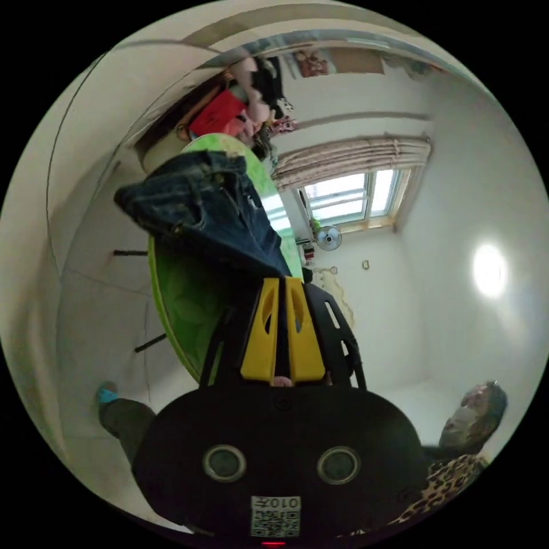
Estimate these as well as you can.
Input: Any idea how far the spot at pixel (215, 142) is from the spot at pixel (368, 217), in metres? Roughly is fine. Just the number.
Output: 3.9
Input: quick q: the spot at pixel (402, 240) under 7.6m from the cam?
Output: Yes
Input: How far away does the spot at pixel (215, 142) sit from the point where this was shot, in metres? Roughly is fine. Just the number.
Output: 0.3
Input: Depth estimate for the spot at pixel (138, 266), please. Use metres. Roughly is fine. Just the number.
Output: 0.8
